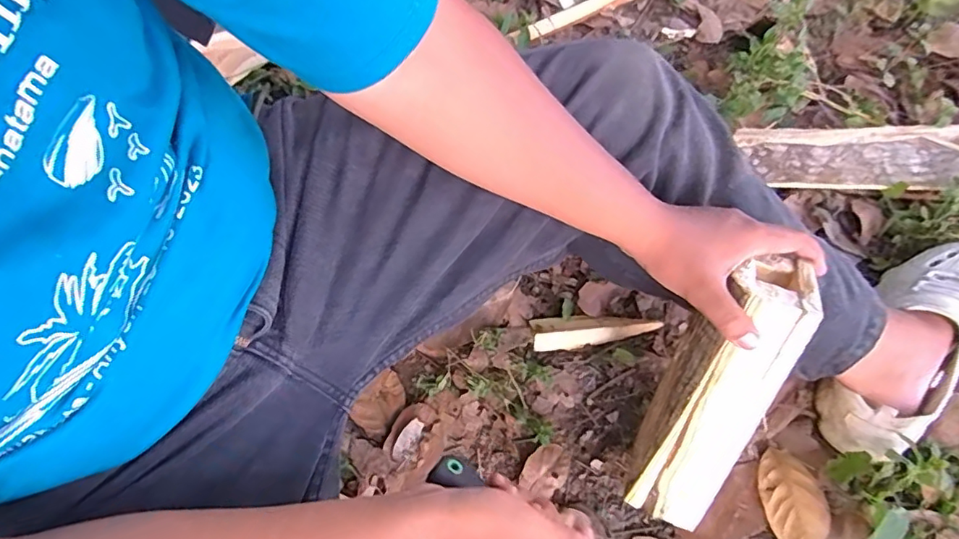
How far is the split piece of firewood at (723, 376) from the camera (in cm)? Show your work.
Edge pixels: (802, 259), (650, 515)
Actual size: about 26.8 cm
Size in the image = sqrt((802 - 650)^2 + (515 - 259)^2) = 298 px
Focal length: about 540 px
Depth = focal length * actual size / size in the image = 540 * 26.8 / 298 = 48.6 cm
